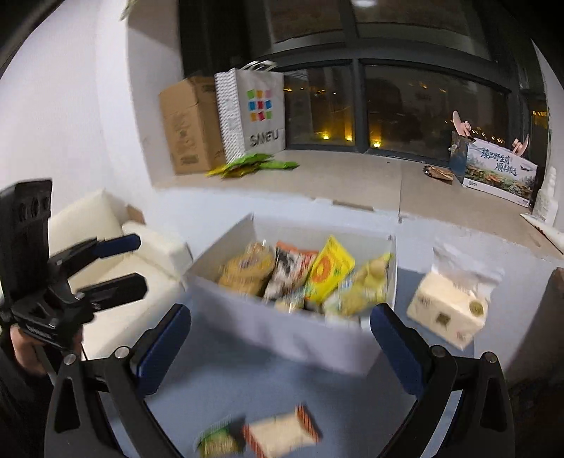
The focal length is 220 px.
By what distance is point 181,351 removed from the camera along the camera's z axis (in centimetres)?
31.2

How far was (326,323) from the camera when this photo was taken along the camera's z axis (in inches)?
8.17

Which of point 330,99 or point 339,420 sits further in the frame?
point 330,99

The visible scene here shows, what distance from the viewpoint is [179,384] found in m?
0.258

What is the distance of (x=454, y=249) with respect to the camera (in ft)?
0.761

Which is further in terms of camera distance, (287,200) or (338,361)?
(287,200)

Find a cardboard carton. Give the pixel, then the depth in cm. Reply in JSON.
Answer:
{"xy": [187, 123], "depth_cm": 68.9}

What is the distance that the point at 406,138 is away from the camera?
2.281 ft

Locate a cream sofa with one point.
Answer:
(128, 282)

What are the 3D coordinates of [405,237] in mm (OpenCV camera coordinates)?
(257, -13, 384)

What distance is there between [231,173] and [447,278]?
64.4 centimetres

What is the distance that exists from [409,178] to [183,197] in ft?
2.421

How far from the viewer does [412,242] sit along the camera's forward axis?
379 mm

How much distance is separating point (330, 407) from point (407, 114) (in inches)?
37.59

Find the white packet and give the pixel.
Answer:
(282, 433)

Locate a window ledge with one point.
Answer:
(353,176)

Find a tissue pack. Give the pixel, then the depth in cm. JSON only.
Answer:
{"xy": [448, 310], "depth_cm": 23.8}

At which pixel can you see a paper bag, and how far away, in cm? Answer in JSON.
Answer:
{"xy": [252, 109], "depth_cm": 74.1}

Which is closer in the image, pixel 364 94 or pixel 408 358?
pixel 408 358

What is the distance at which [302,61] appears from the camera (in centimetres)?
68.8

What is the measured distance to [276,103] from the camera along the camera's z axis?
832mm

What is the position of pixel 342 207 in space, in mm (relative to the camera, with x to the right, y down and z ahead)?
(133, -74, 427)

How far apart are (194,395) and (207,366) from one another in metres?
0.055
